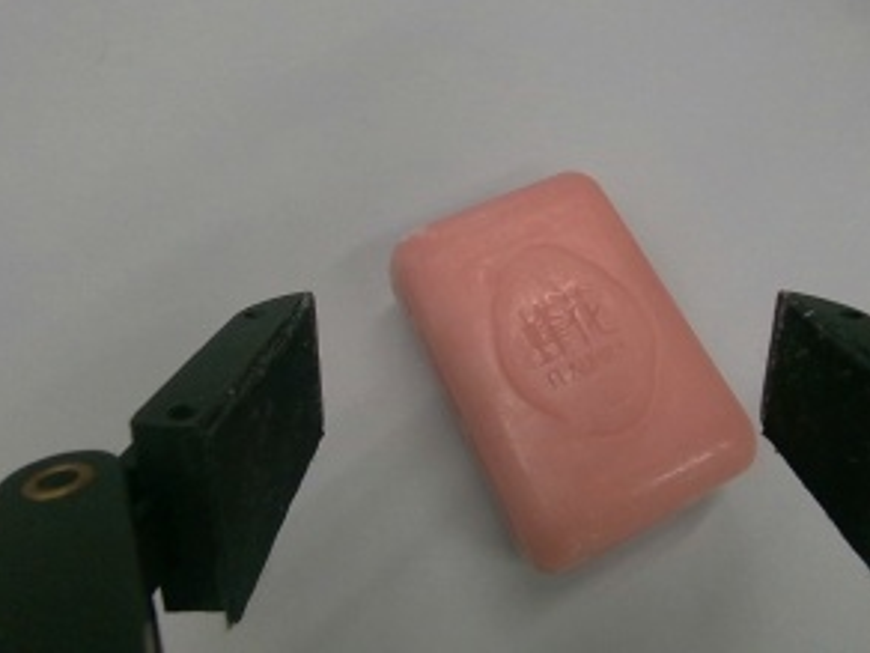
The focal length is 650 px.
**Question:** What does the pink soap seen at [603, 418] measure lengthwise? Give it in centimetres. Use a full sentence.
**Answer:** The longest visible dimension of the pink soap seen at [603, 418] is 7 centimetres.

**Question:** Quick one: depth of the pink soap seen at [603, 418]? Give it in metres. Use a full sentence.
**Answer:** The distance between the lens and the pink soap seen at [603, 418] is 0.13 metres.

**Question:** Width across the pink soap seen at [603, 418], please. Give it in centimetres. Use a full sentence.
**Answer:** Width-wise, the pink soap seen at [603, 418] comes in at 5 centimetres.

